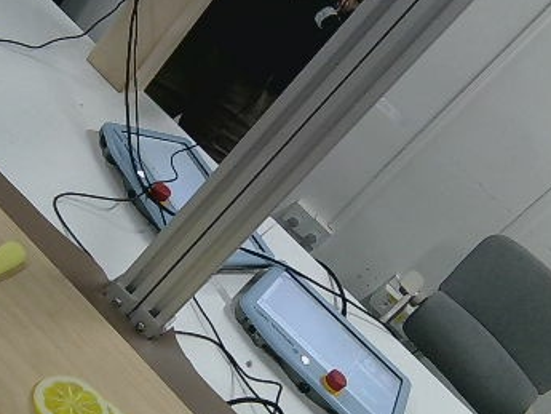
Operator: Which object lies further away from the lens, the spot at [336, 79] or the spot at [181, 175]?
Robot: The spot at [181, 175], by depth.
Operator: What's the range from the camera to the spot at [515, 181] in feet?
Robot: Somewhere near 8.1 ft.
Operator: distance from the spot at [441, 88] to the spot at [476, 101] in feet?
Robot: That's roughly 0.4 ft.
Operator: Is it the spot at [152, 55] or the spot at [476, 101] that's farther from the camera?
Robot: The spot at [476, 101].
